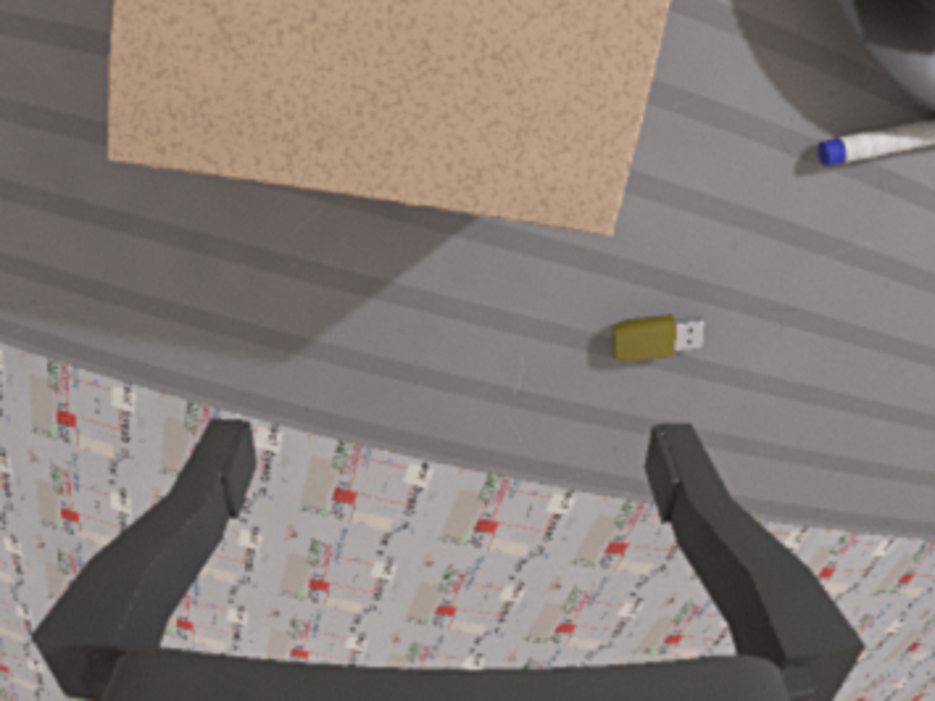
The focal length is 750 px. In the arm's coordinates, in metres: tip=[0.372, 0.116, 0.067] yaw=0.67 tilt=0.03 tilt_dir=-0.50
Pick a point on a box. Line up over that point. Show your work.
Box: at (388, 9)
Where the gripper would land: (449, 243)
Gap right in the picture ≈ -0.014 m
Gap up in the picture ≈ 0.094 m
Picture right, in the arm's axes = (cos(yaw), sin(yaw)) = (cos(0.67), sin(0.67)) = (0.784, 0.621)
Picture up, in the arm's axes = (-sin(yaw), cos(yaw)) = (-0.621, 0.784)
Move = gap right × picture right + gap up × picture up = -0.014 × (0.784, 0.621) + 0.094 × (-0.621, 0.784) = (-0.069, 0.065) m
Target = tip + move = (0.372, 0.116) + (-0.069, 0.065) = (0.303, 0.181) m
Length of the move = √((-0.069)² + 0.065²) = 0.095 m
Lined up already (within 0.02 m)? 0.095 ≥ 0.02, so no
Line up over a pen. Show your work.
Pen: at (896, 138)
Where the gripper would land: (449, 243)
Gap right in the picture ≈ 0.170 m
Gap up in the picture ≈ 0.049 m
Picture right, in the arm's axes = (cos(yaw), sin(yaw)) = (cos(0.67), sin(0.67)) = (0.784, 0.621)
Picture up, in the arm's axes = (-sin(yaw), cos(yaw)) = (-0.621, 0.784)
Move = gap right × picture right + gap up × picture up = 0.170 × (0.784, 0.621) + 0.049 × (-0.621, 0.784) = (0.103, 0.144) m
Target = tip + move = (0.372, 0.116) + (0.103, 0.144) = (0.475, 0.260) m
Length of the move = √(0.103² + 0.144²) = 0.177 m
Lined up already (within 0.02 m)? 0.177 ≥ 0.02, so no
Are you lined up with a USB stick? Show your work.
USB stick: at (654, 338)
Where the gripper would land: (449, 243)
Gap right in the picture ≈ 0.080 m
Gap up in the picture ≈ -0.036 m
Picture right, in the arm's axes = (cos(yaw), sin(yaw)) = (cos(0.67), sin(0.67)) = (0.784, 0.621)
Picture up, in the arm's axes = (-sin(yaw), cos(yaw)) = (-0.621, 0.784)
Move = gap right × picture right + gap up × picture up = 0.080 × (0.784, 0.621) + (-0.036) × (-0.621, 0.784) = (0.085, 0.021) m
Target = tip + move = (0.372, 0.116) + (0.085, 0.021) = (0.457, 0.137) m
Length of the move = √(0.085² + 0.021²) = 0.088 m
Lined up (within 0.02 m)? 0.088 ≥ 0.02, so no
